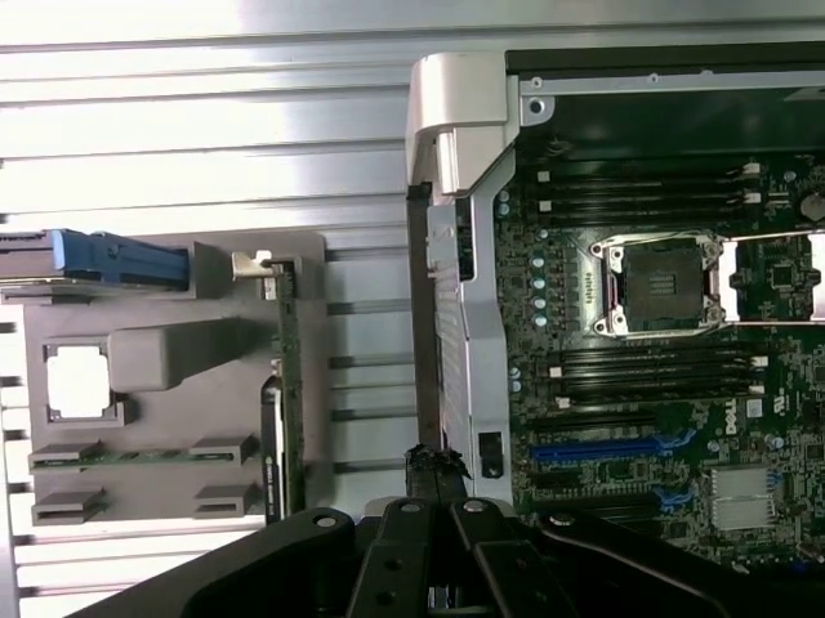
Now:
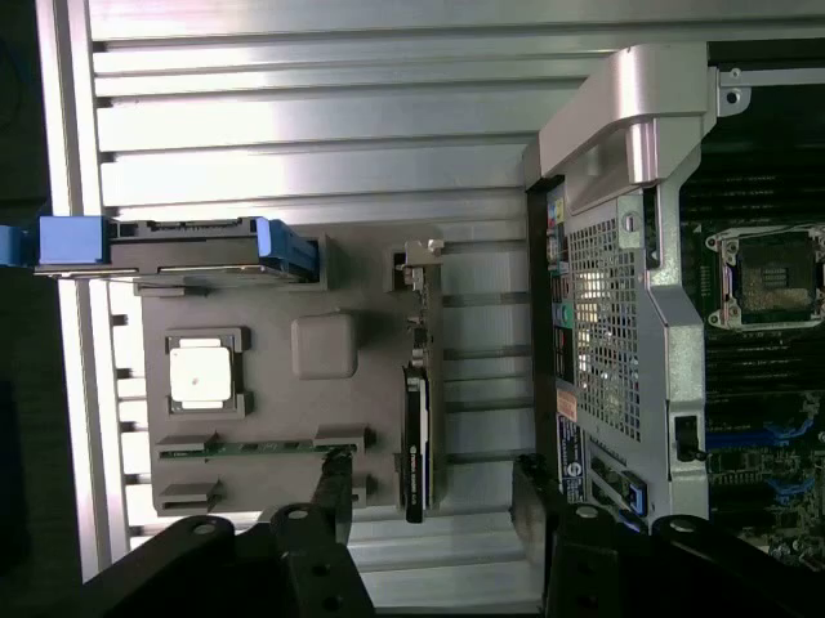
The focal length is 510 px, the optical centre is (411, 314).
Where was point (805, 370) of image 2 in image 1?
[692, 378]
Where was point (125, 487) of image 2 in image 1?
[10, 495]
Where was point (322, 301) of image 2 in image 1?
[205, 309]
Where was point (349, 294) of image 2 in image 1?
[232, 301]
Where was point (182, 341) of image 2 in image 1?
[60, 349]
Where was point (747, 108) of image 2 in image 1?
[551, 118]
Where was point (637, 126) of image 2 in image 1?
[443, 136]
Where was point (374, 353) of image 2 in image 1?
[256, 361]
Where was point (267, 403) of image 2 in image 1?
[149, 412]
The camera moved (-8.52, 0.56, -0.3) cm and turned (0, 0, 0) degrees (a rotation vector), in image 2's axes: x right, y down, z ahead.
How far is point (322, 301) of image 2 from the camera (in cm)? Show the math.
Match in image 1: (205, 309)
Lens distortion: small
Corrected for the turn = (205, 309) rotated by (0, 0, 0) degrees = (205, 309)
Disparity in x = 205 − 322 = -117 px
Pixels from centre = 205 − 411 = -206 px
Depth = (focal length × move right − pixels from centre × move ahead) / disparity = (510 × (-8.52) − (-206) × (-0.3)) / (-117) = (-4345.2 − 61.8) / (-117) = -4407 / (-117) = 37.7 cm
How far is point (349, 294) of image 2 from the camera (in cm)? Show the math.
Match in image 1: (232, 301)
Lens distortion: small
Corrected for the turn = (232, 301) rotated by (0, 0, 0) degrees = (232, 301)
Disparity in x = 232 − 349 = -117 px
Pixels from centre = 232 − 411 = -179 px
Depth = (focal length × move right − pixels from centre × move ahead) / disparity = (510 × (-8.52) − (-179) × (-0.3)) / (-117) = (-4345.2 − 53.7) / (-117) = -4398.9 / (-117) = 37.6 cm
